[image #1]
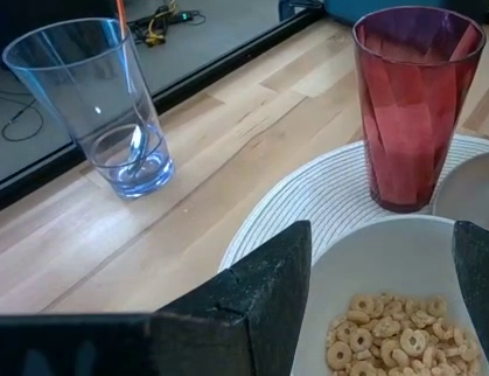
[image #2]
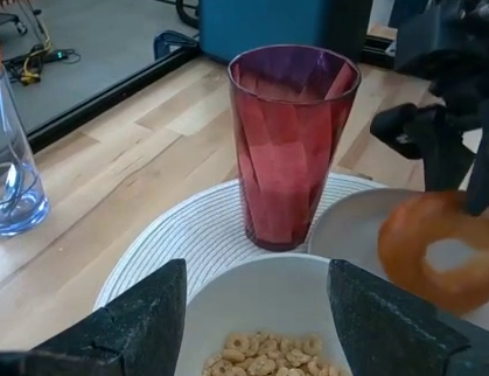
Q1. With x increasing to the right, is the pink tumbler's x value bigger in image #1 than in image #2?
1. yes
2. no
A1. 1.

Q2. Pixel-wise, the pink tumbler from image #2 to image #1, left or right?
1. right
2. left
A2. 1.

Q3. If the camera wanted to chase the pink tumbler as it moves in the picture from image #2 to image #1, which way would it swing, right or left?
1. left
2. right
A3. 2.

